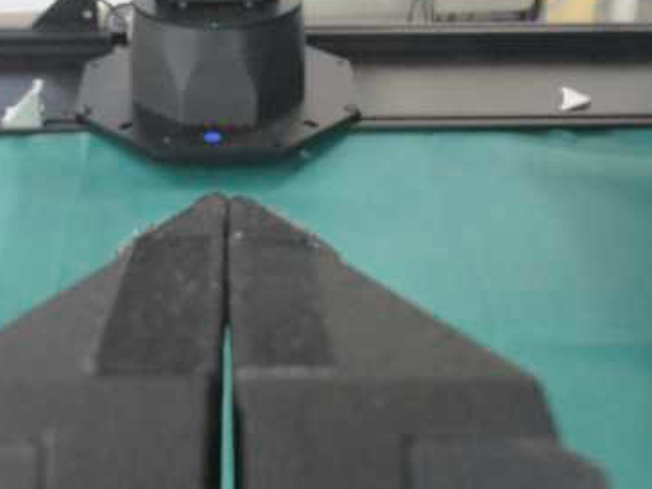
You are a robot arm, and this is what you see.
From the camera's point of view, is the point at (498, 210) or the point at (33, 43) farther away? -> the point at (33, 43)
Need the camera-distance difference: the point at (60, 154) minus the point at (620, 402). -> 181 millimeters
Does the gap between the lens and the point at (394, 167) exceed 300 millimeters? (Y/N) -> Y
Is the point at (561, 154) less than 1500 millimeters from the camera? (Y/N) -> Y
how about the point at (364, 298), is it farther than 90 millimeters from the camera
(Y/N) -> Y
